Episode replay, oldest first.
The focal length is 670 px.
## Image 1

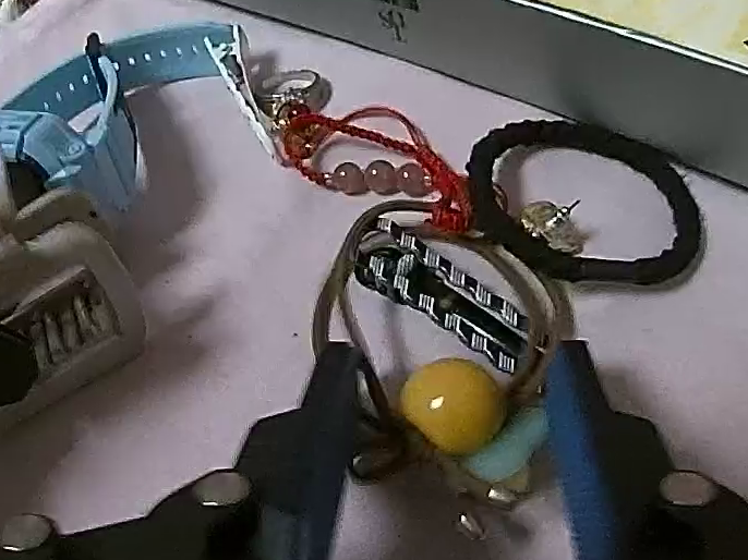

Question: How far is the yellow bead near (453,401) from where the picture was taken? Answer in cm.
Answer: 11.0 centimetres

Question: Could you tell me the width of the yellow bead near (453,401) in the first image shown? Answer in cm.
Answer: 1.8 centimetres

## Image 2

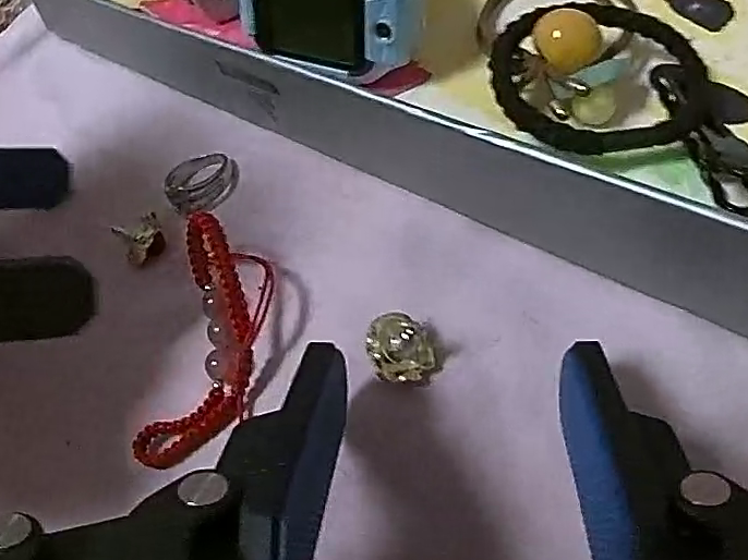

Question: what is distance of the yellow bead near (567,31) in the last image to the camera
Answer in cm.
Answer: 16.2 centimetres

